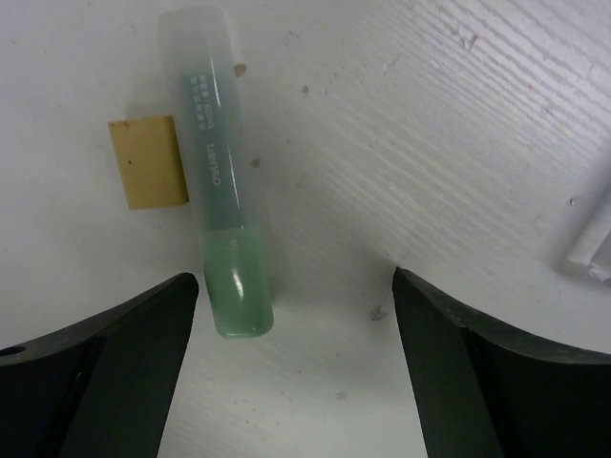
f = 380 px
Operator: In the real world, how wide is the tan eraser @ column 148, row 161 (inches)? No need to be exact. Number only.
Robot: 1
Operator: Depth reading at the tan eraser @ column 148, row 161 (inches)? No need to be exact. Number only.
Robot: 5
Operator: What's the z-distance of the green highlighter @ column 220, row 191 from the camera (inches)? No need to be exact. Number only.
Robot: 5
